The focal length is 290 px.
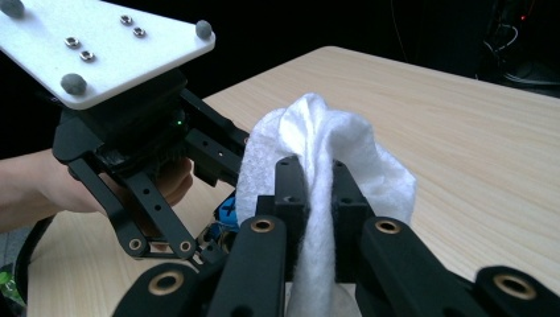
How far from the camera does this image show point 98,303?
24.5 cm

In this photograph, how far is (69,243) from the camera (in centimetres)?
30.3

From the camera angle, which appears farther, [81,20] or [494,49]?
[494,49]

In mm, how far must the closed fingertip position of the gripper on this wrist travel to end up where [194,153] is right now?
81

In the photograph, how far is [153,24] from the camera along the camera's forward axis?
0.113 metres

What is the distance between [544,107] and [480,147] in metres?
0.120

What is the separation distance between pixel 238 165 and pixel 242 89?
39.3 cm

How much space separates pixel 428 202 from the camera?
270 millimetres

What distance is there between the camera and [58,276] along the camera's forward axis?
0.896 ft

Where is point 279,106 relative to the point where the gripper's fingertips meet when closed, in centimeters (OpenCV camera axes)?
(-0.9, -8.9, 34.7)

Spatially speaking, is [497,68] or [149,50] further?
[497,68]

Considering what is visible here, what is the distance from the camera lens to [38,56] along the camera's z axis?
10.0 centimetres

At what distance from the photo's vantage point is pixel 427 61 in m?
1.525

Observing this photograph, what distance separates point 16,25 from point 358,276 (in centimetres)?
14.1

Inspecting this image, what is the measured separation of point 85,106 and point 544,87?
1.879 m

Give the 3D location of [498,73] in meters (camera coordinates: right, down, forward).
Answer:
(1.132, -0.439, 1.471)

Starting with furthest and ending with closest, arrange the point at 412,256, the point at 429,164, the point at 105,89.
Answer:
1. the point at 429,164
2. the point at 105,89
3. the point at 412,256

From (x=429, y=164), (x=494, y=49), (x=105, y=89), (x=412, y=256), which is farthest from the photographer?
(x=494, y=49)

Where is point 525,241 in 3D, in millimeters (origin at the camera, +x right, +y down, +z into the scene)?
(196, 66, 227)

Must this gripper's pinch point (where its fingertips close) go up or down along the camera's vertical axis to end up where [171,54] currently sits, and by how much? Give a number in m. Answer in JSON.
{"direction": "up", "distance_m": 0.046}

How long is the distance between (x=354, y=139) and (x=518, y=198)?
0.251 metres

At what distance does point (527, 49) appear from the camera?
4.723 feet

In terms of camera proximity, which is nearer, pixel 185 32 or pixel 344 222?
pixel 344 222

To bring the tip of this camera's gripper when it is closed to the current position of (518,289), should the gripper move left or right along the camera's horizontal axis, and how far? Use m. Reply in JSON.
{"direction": "right", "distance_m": 0.034}

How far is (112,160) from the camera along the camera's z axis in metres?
0.140

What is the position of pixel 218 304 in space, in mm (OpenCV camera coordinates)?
(-10, 24, 47)

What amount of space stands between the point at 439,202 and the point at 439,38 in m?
1.487
